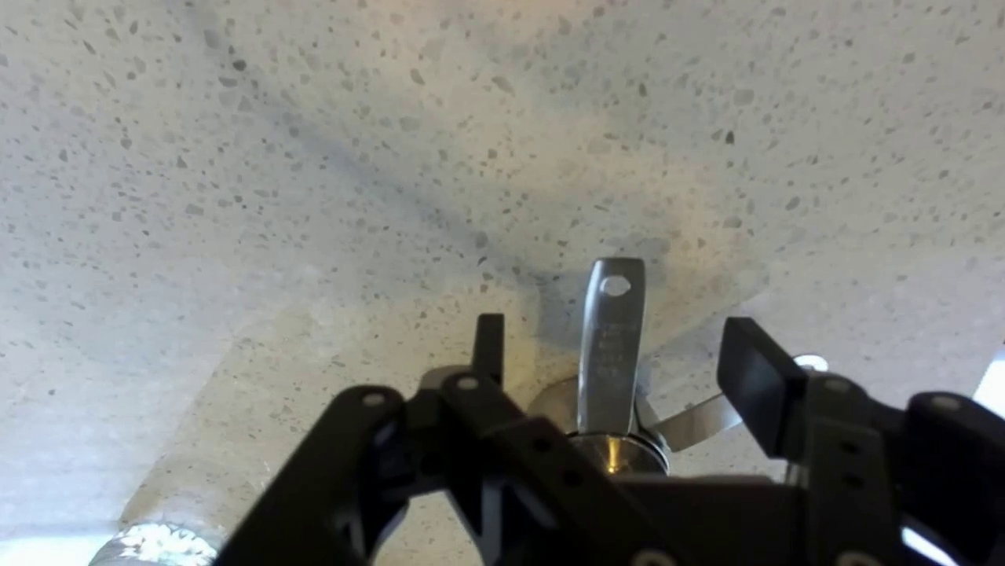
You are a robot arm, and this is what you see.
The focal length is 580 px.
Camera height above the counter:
16.7 cm
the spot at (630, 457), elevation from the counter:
4.2 cm
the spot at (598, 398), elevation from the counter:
3.1 cm
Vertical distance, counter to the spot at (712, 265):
0.0 cm
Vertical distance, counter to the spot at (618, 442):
3.8 cm
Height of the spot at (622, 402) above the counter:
3.1 cm
